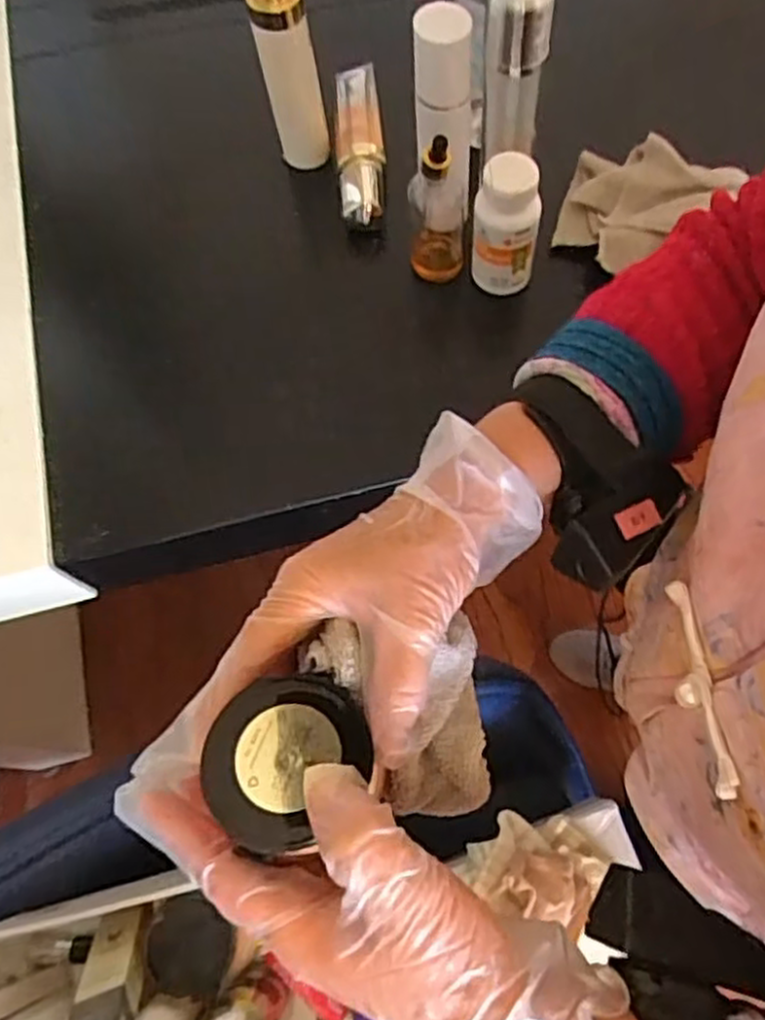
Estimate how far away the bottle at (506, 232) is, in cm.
58.4
